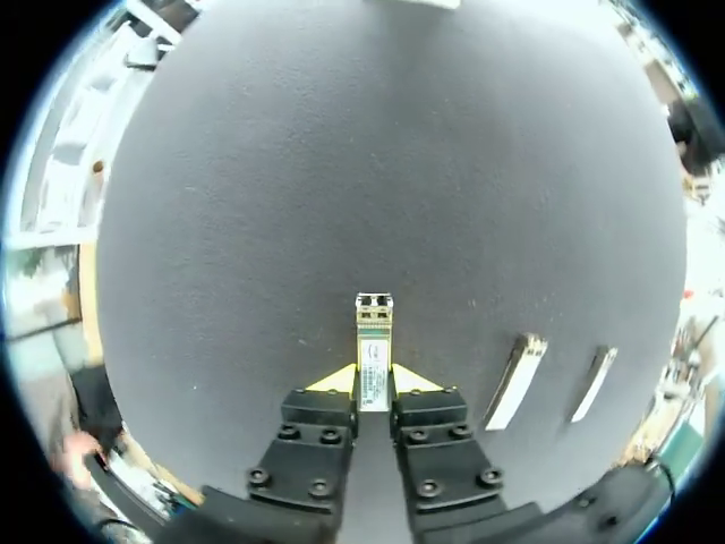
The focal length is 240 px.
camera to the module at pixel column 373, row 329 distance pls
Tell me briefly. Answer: Roughly 10 cm from the viewpoint.
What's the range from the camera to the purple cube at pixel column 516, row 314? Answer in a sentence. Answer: I can't find the purple cube in this picture.
